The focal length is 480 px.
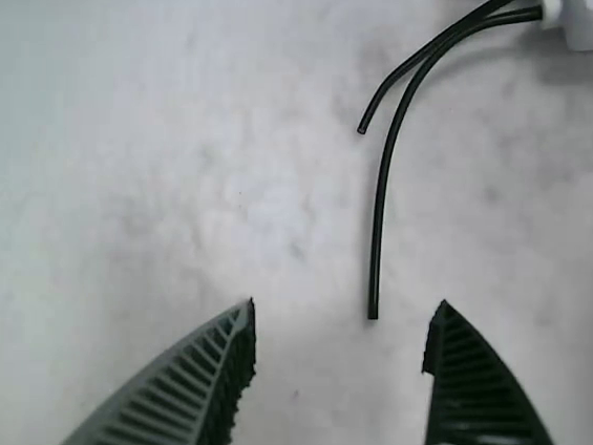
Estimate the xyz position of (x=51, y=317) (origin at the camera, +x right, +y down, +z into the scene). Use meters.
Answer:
(-0.089, 0.035, 0.171)

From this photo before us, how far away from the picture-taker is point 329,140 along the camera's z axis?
16.0cm

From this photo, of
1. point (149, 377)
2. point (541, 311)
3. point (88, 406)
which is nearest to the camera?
point (149, 377)

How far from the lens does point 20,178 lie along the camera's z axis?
190 mm

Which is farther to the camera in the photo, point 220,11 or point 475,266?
point 220,11

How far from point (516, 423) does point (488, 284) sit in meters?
0.058

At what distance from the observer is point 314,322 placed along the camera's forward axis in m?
0.147

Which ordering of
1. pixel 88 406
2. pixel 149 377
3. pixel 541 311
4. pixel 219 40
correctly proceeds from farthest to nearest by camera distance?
1. pixel 219 40
2. pixel 88 406
3. pixel 541 311
4. pixel 149 377

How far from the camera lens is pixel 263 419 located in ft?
0.470

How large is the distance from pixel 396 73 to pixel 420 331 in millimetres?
82

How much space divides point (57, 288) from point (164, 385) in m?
0.103

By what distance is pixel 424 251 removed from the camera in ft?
0.471

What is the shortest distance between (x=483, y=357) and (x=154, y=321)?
105mm

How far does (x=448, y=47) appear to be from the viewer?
0.155 meters

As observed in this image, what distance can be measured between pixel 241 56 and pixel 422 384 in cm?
12.7

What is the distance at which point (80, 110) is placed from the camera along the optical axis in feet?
0.626

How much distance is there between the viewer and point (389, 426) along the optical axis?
13.5cm

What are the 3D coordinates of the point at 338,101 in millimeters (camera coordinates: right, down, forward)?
(14, -41, 162)

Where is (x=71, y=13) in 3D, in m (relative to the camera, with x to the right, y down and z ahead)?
(-0.098, -0.091, 0.204)

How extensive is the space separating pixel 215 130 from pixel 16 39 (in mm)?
115

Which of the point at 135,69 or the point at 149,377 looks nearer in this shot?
the point at 149,377

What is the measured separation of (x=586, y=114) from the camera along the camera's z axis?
0.142 metres

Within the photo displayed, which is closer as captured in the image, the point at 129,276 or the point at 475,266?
the point at 475,266
